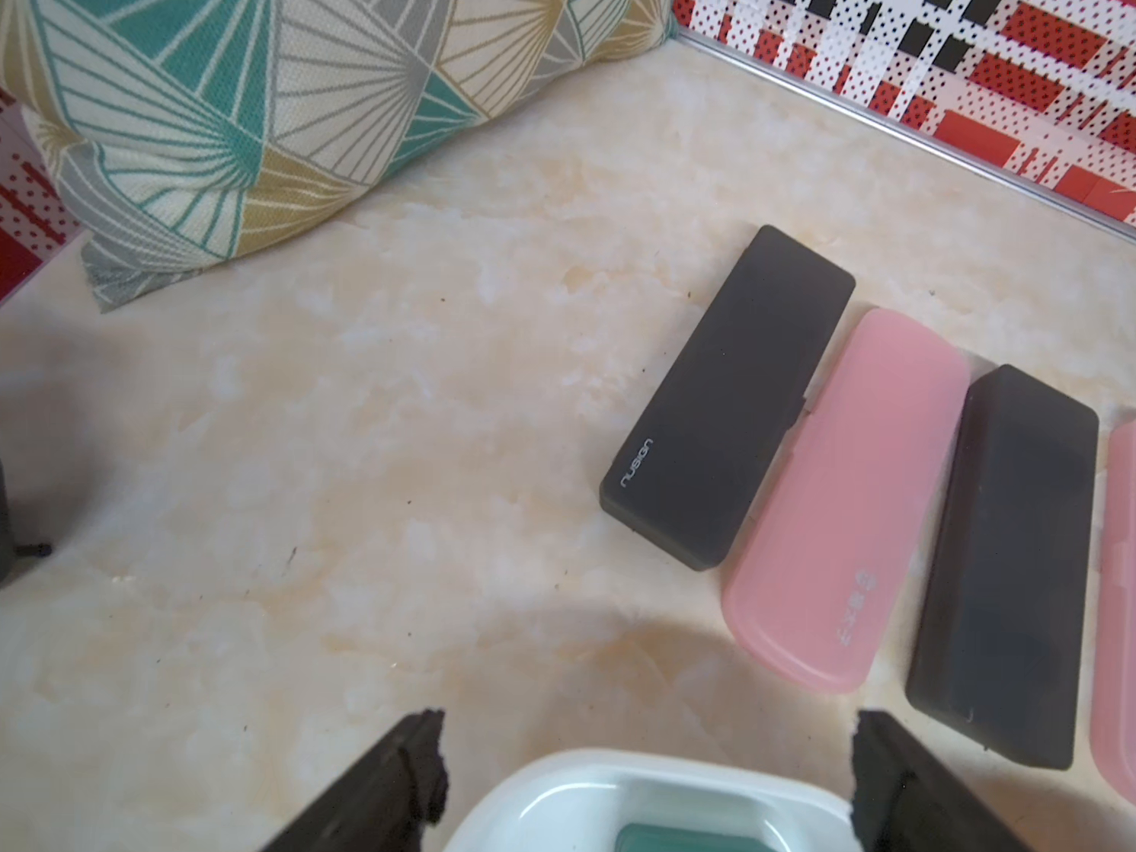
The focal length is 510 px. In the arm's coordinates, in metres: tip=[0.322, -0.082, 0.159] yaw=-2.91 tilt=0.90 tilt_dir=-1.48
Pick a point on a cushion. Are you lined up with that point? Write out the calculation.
Cushion: pixel (221, 116)
Where the gripper would land if it went straight down: (585, 711)
Error right in the picture ≈ -0.162 m
Error up in the picture ≈ 0.210 m
Picture right, in the arm's axes = (cos(yaw), sin(yaw)) = (cos(-2.91), sin(-2.91)) = (-0.973, -0.230)
Picture up, in the arm's axes = (-sin(yaw), cos(yaw)) = (0.230, -0.973)
Move = error right × picture right + error up × picture up = -0.162 × (-0.973, -0.230) + 0.210 × (0.230, -0.973) = (0.206, -0.167) m
New position = tip + move = (0.322, -0.082) + (0.206, -0.167) = (0.528, -0.249) m
Distance to move = √(0.206² + (-0.167)²) = 0.265 m
Lined up (within 0.02 m)? 0.265 ≥ 0.02, so no
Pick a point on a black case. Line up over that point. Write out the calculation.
Black case: pixel (693, 459)
Where the gripper would land if it went straight down: (585, 711)
Error right in the picture ≈ 0.048 m
Error up in the picture ≈ 0.106 m
Picture right, in the arm's axes = (cos(yaw), sin(yaw)) = (cos(-2.91), sin(-2.91)) = (-0.973, -0.230)
Picture up, in the arm's axes = (-sin(yaw), cos(yaw)) = (0.230, -0.973)
Move = error right × picture right + error up × picture up = 0.048 × (-0.973, -0.230) + 0.106 × (0.230, -0.973) = (-0.022, -0.114) m
New position = tip + move = (0.322, -0.082) + (-0.022, -0.114) = (0.300, -0.196) m
Distance to move = √((-0.022)² + (-0.114)²) = 0.116 m
Lined up before the move (within 0.02 m)? 0.116 ≥ 0.02, so no
